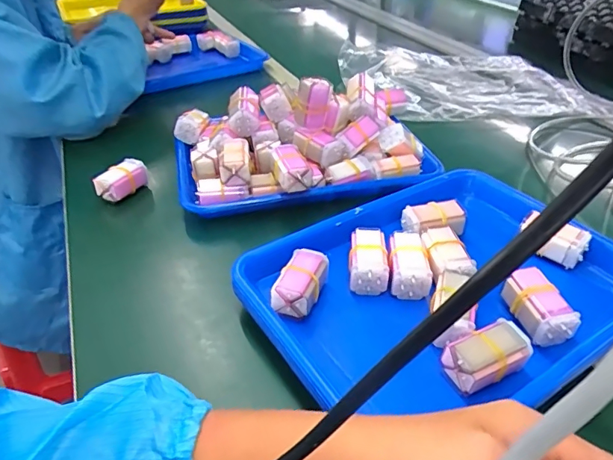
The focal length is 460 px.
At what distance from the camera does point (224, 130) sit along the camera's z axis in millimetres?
578

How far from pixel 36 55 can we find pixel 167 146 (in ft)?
0.792

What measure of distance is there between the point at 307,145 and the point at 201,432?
392mm

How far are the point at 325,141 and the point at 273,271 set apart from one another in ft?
0.682

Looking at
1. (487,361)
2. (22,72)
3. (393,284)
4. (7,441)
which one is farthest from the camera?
(22,72)

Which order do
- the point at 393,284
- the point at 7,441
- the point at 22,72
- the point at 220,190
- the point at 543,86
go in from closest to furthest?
the point at 7,441, the point at 393,284, the point at 220,190, the point at 22,72, the point at 543,86

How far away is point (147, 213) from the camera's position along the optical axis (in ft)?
1.914

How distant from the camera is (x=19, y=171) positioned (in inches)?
30.80

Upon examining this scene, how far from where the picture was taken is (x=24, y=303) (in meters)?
0.884

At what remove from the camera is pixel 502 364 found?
33.8cm

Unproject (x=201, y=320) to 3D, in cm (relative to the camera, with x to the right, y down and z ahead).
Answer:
(-9.8, 8.5, 43.4)

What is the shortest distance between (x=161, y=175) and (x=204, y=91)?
227 millimetres

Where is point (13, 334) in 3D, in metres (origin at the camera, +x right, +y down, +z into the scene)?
(-0.582, 0.206, 0.922)

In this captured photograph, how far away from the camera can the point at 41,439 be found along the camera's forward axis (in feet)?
0.840

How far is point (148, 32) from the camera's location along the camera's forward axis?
89.5 cm

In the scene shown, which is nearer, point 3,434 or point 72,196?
point 3,434

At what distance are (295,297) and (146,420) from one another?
16.0 cm

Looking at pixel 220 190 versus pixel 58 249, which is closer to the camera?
pixel 220 190

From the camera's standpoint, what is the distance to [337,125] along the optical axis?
600 millimetres

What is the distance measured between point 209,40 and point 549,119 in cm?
69.6

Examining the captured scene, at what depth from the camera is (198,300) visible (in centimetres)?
45.3

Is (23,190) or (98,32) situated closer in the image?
(98,32)

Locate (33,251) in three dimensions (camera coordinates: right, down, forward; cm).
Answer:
(-48.6, 3.8, 82.7)
